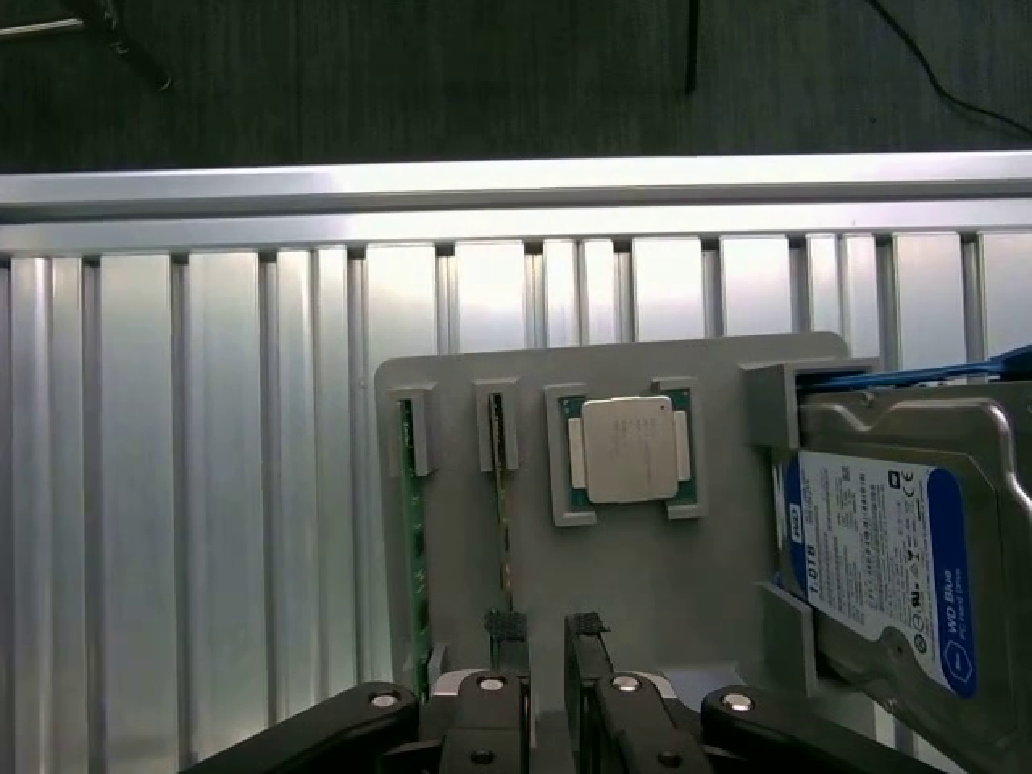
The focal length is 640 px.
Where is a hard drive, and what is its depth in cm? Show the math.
Location: (908, 508)
Opposite edges: (905, 389), (905, 721)
Apparent span = 721 - 389 = 332 px
True span ≈ 9.9 cm
Distance = focal length * true span / apparent span = 640 * 9.9 / 332 = 19.1 cm
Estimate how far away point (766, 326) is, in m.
0.28
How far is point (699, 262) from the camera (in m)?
0.29
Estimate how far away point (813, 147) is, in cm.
117.0
